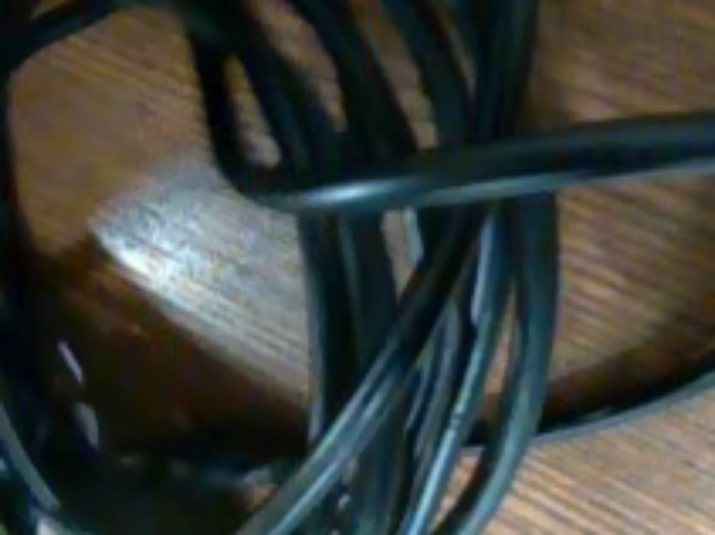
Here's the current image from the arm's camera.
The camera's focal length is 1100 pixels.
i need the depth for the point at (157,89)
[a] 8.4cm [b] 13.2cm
[b]
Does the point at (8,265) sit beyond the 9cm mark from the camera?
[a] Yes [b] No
[a]
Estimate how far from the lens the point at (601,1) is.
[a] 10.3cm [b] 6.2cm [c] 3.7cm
[a]
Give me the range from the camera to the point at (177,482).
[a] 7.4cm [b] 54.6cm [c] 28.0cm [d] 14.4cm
[d]
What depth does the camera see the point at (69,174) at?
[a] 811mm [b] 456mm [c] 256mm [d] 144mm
[d]
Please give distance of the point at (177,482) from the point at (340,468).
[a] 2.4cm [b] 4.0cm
[b]
